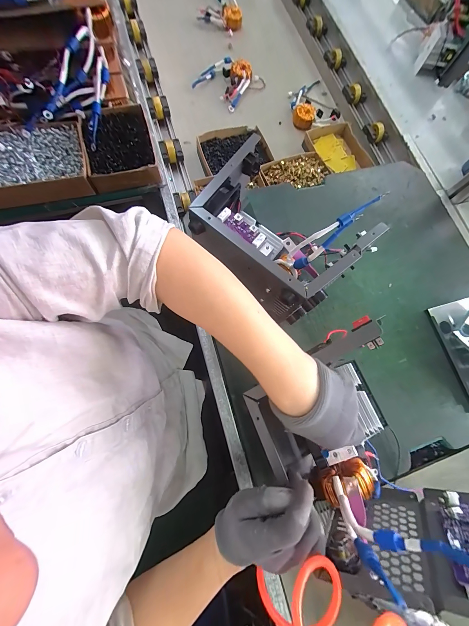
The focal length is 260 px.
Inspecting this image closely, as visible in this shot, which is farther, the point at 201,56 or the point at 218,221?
the point at 201,56

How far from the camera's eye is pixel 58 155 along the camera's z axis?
0.505 meters

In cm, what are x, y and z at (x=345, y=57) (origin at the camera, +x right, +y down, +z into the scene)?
(33.7, -77.4, 73.6)

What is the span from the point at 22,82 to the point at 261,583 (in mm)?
841

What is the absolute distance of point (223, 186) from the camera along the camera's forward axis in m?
0.403

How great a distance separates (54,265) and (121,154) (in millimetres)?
434

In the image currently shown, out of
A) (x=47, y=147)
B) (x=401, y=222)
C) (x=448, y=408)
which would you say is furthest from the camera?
(x=401, y=222)

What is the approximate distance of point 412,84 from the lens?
28.36 inches

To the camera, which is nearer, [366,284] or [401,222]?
[366,284]

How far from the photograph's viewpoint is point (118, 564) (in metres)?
0.259

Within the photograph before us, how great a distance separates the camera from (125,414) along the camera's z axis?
31.9 cm

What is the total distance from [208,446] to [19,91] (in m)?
0.811

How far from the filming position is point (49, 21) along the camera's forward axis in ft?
1.330

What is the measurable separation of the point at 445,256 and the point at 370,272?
0.658 feet

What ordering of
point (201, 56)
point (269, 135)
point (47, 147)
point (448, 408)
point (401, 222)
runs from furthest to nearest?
point (201, 56), point (269, 135), point (401, 222), point (47, 147), point (448, 408)

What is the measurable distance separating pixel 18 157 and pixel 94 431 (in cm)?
54.1

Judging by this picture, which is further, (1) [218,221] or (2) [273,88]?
(2) [273,88]

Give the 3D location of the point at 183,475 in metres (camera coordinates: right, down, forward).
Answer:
(-0.097, 0.314, 0.515)

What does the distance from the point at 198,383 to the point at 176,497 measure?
211mm

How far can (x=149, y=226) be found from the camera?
25.4 centimetres

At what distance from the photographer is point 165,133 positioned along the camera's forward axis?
685 mm

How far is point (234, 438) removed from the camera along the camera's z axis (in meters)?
0.433

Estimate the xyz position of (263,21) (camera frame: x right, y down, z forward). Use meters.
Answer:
(0.095, -0.965, 0.807)
